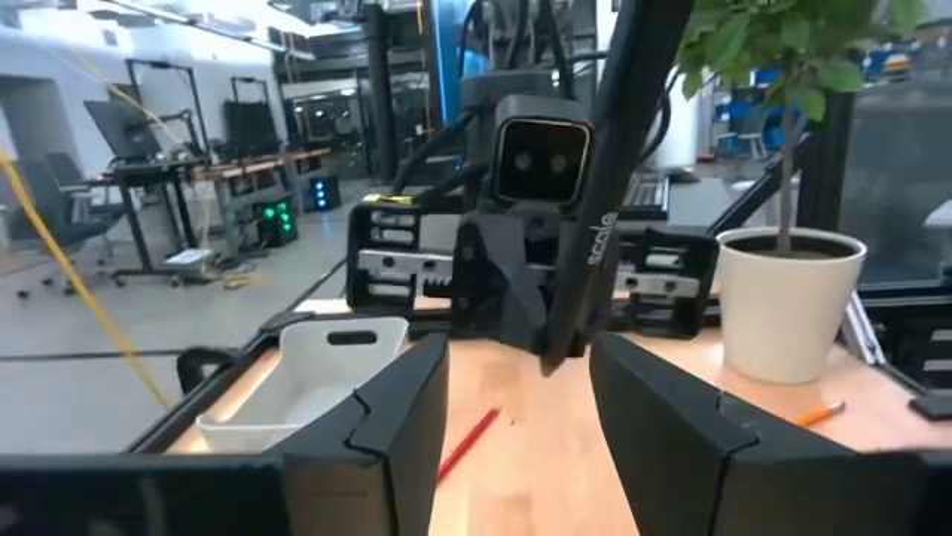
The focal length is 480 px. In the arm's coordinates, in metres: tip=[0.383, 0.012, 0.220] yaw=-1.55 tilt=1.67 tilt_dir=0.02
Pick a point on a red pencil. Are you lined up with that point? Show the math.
Red pencil: pixel (469, 445)
Where the gripper would land if it went straight down: below the picture
Offset right in the picture ≈ -0.038 m
Offset up in the picture ≈ 0.286 m
Picture right, in the arm's axes = (cos(yaw), sin(yaw)) = (cos(-1.55), sin(-1.55)) = (0.021, -1.000)
Picture up, in the arm's axes = (-sin(yaw), cos(yaw)) = (1.000, 0.021)
Move = offset right × picture right + offset up × picture up = -0.038 × (0.021, -1.000) + 0.286 × (1.000, 0.021) = (0.285, 0.044) m
Goal = tip + move = (0.383, 0.012) + (0.285, 0.044) = (0.668, 0.056) m
Length of the move = √(0.285² + 0.044²) = 0.288 m
Lined up (within 0.02 m)? 0.288 ≥ 0.02, so no
